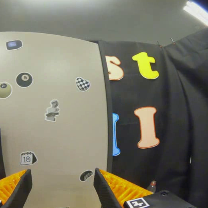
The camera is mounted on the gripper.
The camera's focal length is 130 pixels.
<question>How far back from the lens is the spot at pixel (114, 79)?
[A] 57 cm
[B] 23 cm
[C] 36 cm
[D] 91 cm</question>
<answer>D</answer>
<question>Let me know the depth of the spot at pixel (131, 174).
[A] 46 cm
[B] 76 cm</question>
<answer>B</answer>
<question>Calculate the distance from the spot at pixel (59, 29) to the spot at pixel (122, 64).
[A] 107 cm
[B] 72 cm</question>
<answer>A</answer>
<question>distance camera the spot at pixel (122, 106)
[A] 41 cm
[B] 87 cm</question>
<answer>B</answer>
